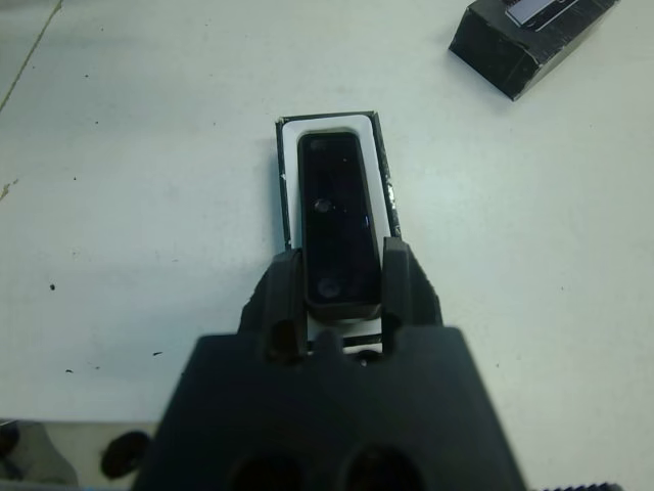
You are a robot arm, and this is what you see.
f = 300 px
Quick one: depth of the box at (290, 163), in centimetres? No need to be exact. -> Roughly 13 centimetres from the viewpoint.
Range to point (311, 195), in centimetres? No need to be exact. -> Its depth is about 13 centimetres.
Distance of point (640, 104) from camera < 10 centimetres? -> no
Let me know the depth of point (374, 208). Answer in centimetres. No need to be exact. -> It's 13 centimetres away.
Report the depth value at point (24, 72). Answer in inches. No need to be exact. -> Depth: 6 inches.
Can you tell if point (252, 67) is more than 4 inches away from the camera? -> yes
